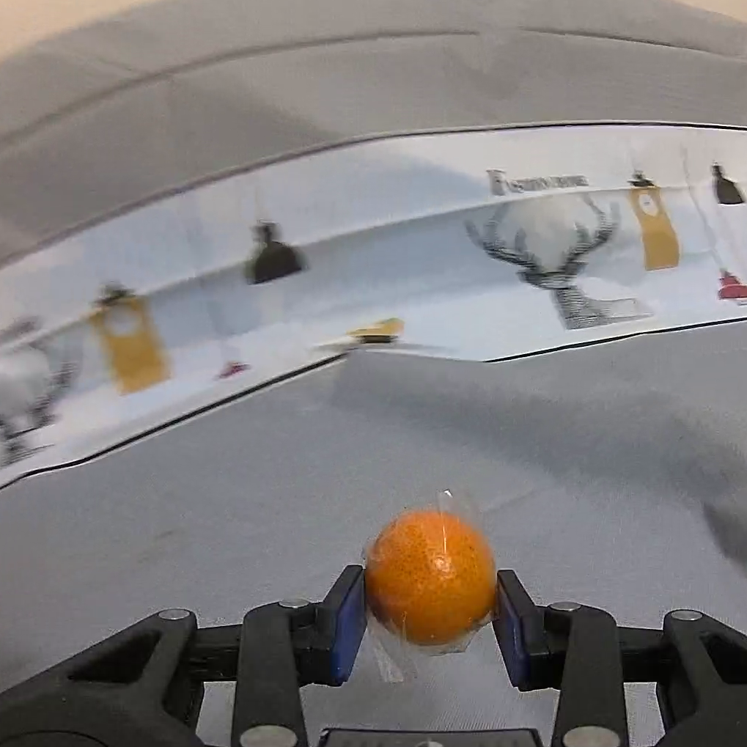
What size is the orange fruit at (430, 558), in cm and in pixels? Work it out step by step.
Real span ≈ 3.2 cm
Opposite edges: (430, 511), (430, 644)
Span in pixels = 644 − 511 = 133 px
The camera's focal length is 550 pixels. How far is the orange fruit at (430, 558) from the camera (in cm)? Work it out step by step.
Distance from the camera = focal length × real span / span in pixels = 550 × 3.2 / 133 = 13.2 cm
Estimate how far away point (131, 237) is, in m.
0.45
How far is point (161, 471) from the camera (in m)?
0.39
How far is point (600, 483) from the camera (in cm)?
34.1
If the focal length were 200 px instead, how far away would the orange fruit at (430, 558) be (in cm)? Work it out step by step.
Distance from the camera = focal length × real span / span in pixels = 200 × 3.2 / 133 = 4.8 cm
